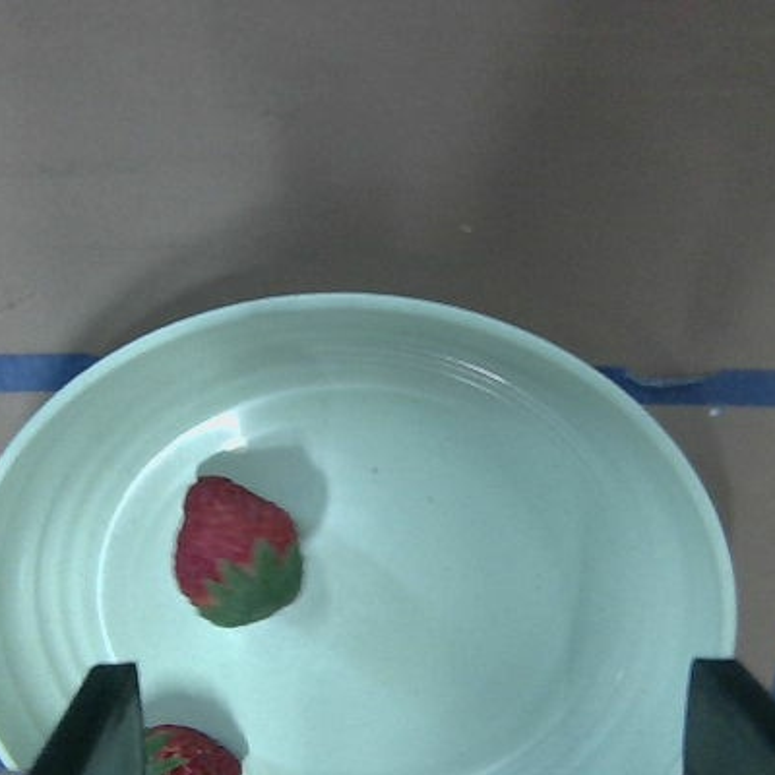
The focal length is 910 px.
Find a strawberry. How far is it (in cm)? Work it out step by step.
Location: (239, 553)
Edge pixels: (238, 485), (238, 624)
Span in pixels = 624 - 485 = 139 px
Physical span ≈ 3.6 cm
Distance from the camera = focal length · physical span / span in pixels = 910 · 3.6 / 139 = 23.6 cm
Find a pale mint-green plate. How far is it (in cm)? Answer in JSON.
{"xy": [454, 721], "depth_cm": 26.2}
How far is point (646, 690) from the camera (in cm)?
24.5
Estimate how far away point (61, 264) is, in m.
0.212
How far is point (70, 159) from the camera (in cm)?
20.1
